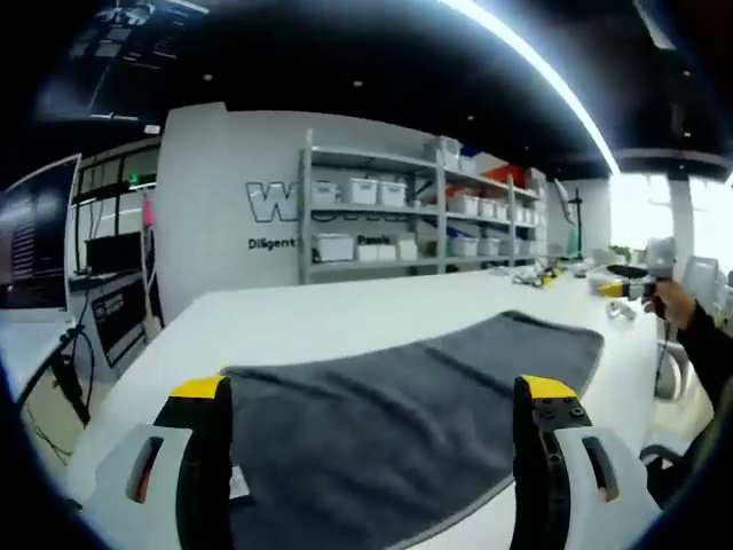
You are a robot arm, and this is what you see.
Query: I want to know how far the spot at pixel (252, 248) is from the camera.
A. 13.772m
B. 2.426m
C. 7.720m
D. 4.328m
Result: B. 2.426m
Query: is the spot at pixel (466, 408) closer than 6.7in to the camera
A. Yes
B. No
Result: B. No
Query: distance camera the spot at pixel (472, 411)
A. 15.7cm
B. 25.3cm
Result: B. 25.3cm
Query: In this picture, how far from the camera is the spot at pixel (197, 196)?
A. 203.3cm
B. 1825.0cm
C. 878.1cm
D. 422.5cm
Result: A. 203.3cm
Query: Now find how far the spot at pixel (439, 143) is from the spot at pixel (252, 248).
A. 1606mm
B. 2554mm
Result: B. 2554mm
